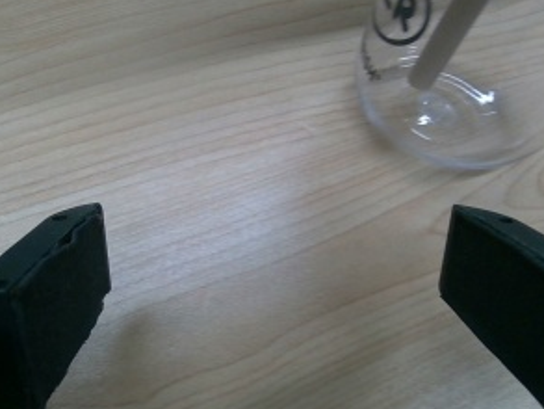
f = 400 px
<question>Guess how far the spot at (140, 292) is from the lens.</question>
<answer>0.112 meters.</answer>
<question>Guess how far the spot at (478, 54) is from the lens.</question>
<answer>0.186 meters.</answer>
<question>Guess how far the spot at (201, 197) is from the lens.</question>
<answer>0.130 meters.</answer>
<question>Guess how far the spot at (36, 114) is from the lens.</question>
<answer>0.139 meters.</answer>
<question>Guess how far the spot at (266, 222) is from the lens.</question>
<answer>0.129 meters.</answer>
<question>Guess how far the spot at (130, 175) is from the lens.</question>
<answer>0.131 meters.</answer>
